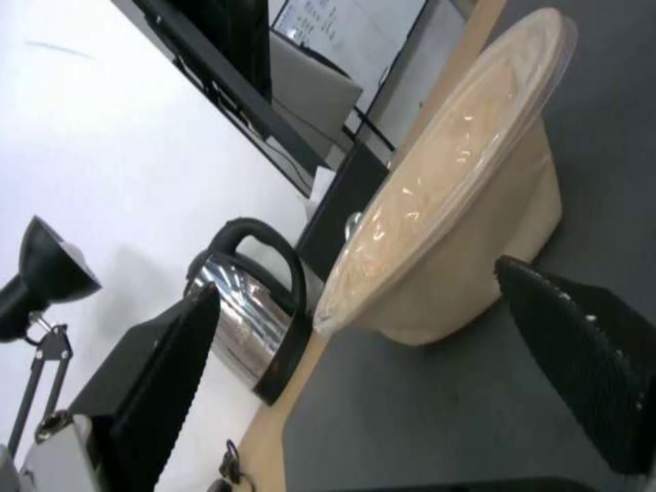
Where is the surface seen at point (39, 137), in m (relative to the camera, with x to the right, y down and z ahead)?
(-0.589, -0.170, 0.664)

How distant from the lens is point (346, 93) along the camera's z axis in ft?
6.289

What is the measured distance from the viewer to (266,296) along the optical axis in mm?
655

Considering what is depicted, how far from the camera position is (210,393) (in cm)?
77.3

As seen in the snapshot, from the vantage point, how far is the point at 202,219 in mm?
734

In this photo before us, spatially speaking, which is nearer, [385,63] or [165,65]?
[165,65]

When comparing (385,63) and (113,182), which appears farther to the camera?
(385,63)

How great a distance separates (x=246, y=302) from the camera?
0.641 meters

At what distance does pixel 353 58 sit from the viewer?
2932 millimetres

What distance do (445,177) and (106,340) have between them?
759 mm

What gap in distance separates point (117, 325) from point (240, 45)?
2.020ft

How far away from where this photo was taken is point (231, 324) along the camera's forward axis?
63.5cm

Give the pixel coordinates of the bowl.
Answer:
(444, 225)

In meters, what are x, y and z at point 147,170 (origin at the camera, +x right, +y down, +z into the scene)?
(-0.389, -0.126, 0.708)

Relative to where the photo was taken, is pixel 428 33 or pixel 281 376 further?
pixel 428 33

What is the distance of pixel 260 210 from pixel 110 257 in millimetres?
328

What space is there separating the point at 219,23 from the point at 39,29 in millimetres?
401

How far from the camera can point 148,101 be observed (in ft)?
2.288
